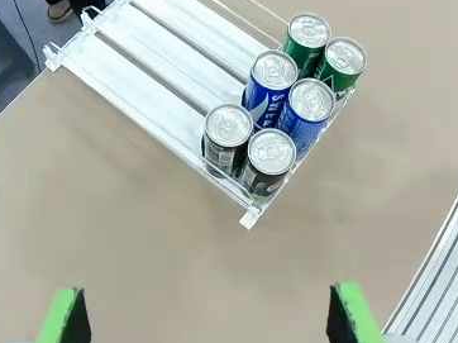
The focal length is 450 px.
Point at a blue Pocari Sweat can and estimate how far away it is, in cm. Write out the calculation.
Position in the image: (273, 75)
Opposite edges: (249, 79), (287, 96)
Span in pixels = sqrt((287 - 249)^2 + (96 - 79)^2) = 42 px
Actual span ≈ 4.6 cm
Distance = focal length * actual span / span in pixels = 450 * 4.6 / 42 = 49.3 cm
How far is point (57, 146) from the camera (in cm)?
59.9
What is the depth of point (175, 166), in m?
0.598
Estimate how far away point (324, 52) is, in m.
0.517
